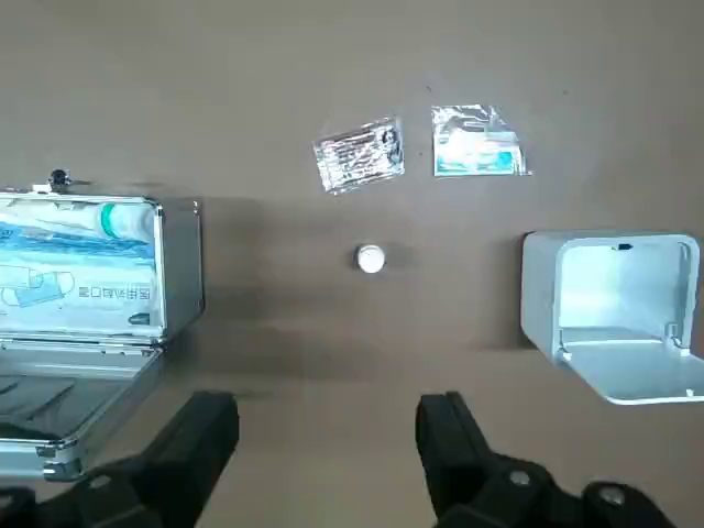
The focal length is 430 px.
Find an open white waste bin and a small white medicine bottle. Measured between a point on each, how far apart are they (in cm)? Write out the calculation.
Open white waste bin: pixel (615, 318), depth ≈ 55.9 cm
Small white medicine bottle: pixel (372, 257), depth ≈ 51.0 cm
Gap in the image plane ≈ 33.4 cm
Depth gap = 55.9 − 51.0 = 4.9 cm
Distance = √(gap in the image plane² + depth gap²) = √(33.4² + 4.9²) = 33.8 cm
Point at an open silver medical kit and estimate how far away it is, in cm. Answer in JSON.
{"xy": [175, 265], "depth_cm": 48.9}
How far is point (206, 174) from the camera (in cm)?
54.8
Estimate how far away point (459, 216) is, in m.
0.549
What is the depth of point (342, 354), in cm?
58.8
